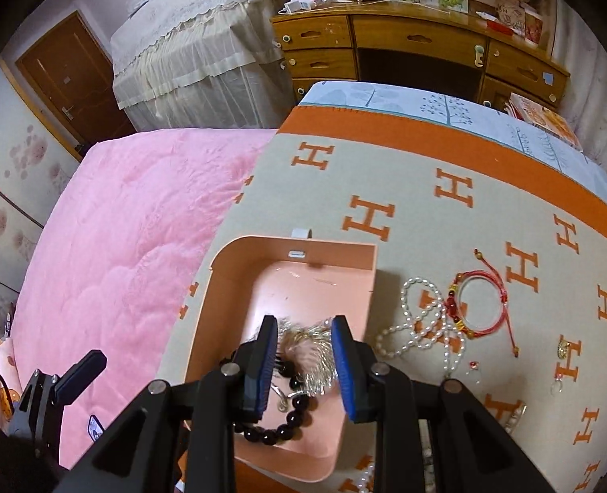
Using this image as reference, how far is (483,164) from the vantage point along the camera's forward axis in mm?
233

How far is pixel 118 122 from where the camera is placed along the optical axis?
2.054 metres

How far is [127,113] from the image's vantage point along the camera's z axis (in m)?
1.480

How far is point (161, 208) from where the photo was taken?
1.734 feet

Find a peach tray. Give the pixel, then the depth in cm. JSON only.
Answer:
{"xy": [230, 262], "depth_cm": 21.3}

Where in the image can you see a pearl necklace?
(418, 327)

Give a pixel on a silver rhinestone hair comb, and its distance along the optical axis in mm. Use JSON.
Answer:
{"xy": [319, 355], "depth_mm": 173}

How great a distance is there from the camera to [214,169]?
0.527m

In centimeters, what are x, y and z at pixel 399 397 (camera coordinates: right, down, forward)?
(3.0, 4.6, 6.1)

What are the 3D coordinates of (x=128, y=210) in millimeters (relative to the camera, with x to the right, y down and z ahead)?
(-508, -113, 577)

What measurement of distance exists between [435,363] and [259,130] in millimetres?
610

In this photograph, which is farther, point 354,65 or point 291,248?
point 354,65

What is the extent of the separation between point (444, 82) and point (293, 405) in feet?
3.682

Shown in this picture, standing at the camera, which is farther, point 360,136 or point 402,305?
point 360,136

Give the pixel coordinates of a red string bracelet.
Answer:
[483,302]

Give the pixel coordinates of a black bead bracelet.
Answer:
(263, 435)

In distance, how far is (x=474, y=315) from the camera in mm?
169

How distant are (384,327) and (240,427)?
0.152m

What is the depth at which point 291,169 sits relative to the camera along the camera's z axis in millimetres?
292

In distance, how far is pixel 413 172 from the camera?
0.250 metres

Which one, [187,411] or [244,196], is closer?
[187,411]

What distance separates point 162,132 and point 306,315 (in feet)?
2.891
